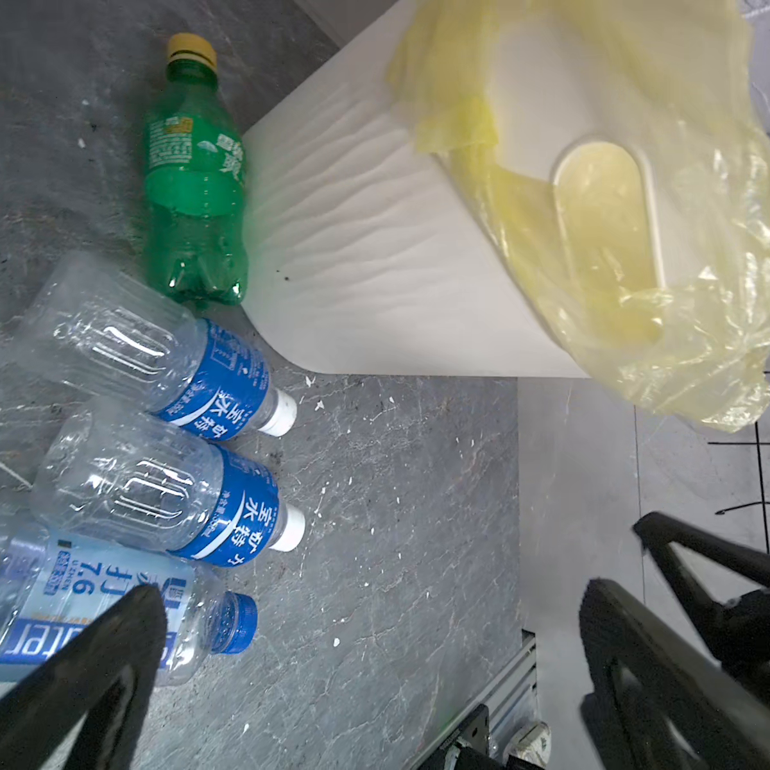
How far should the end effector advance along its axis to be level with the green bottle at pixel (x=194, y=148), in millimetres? 218 mm
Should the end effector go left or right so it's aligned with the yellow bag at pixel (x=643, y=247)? Right
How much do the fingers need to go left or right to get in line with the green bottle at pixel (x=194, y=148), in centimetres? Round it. Left 10 cm
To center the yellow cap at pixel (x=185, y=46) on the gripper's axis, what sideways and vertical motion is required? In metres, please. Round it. Left 0.12 m, then up 0.13 m
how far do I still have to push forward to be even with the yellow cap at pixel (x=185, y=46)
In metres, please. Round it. 0.27 m
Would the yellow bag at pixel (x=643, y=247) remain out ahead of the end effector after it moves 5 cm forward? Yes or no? Yes
